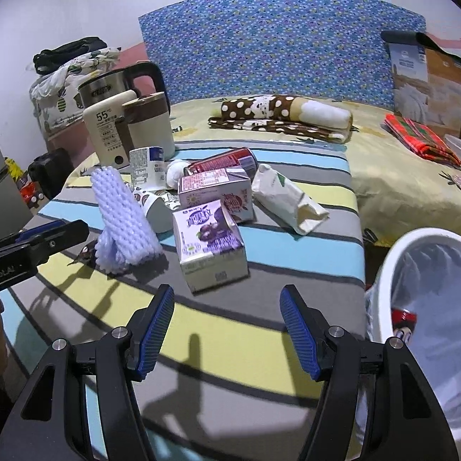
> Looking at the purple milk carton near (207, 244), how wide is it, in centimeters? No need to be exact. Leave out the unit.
5
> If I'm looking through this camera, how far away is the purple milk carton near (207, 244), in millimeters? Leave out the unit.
163
